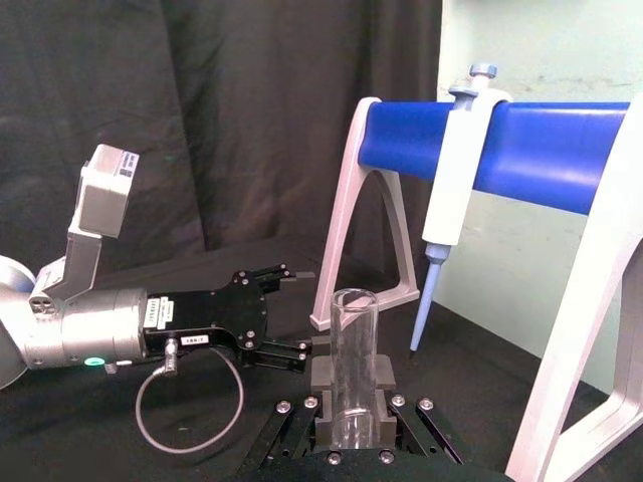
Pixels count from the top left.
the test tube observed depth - 5.4 inches
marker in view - 0
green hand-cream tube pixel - Not in this picture
